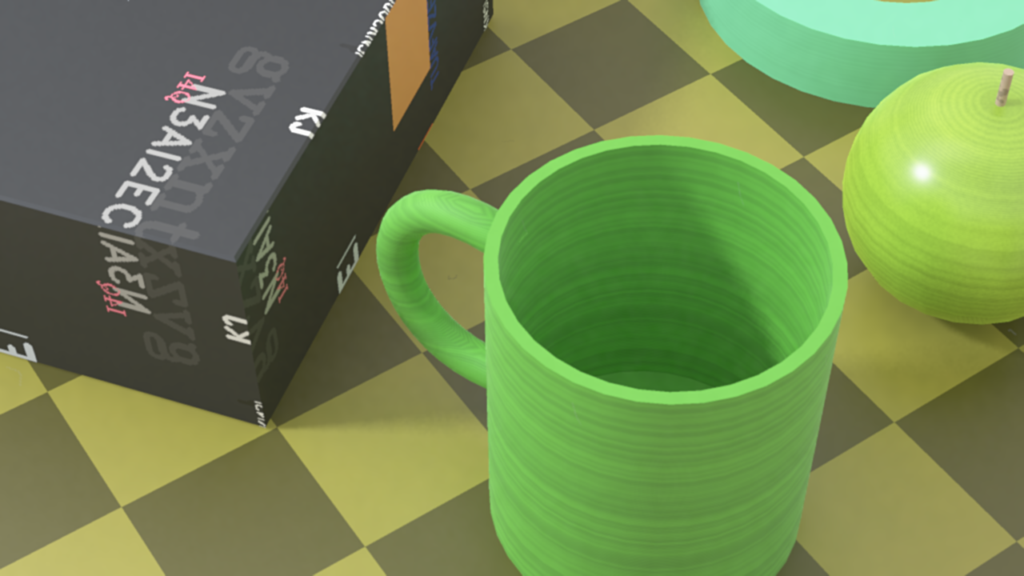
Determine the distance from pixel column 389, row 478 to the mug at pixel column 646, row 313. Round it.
~7 centimeters
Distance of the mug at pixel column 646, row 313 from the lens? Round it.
~44 centimeters
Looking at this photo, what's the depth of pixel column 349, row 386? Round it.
~46 centimeters
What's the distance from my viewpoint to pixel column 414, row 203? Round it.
~40 centimeters
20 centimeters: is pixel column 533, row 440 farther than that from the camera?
yep
